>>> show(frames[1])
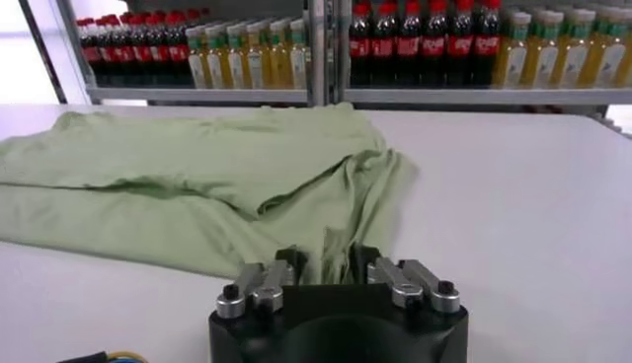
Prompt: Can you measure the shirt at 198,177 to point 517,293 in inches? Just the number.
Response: 12.2

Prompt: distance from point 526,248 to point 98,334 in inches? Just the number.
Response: 11.9

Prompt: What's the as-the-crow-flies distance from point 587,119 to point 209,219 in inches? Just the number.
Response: 21.6

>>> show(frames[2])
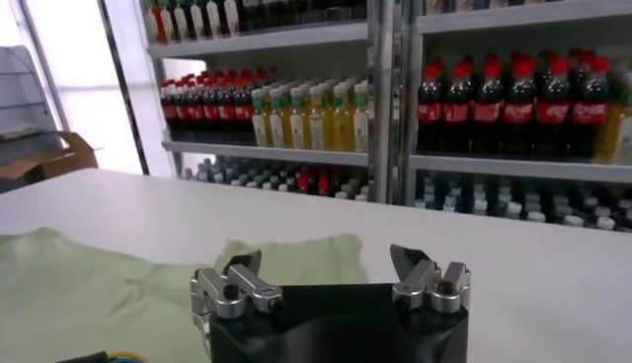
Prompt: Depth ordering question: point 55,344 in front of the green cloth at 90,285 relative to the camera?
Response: Yep

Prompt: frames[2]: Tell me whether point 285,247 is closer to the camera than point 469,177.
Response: Yep

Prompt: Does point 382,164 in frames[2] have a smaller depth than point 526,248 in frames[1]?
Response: Nope

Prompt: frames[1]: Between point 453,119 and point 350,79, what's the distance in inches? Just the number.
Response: 22.9

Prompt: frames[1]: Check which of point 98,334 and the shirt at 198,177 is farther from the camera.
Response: shirt at 198,177

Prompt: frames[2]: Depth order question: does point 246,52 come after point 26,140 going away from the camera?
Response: Nope

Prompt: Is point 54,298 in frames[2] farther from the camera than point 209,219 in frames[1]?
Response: Yep

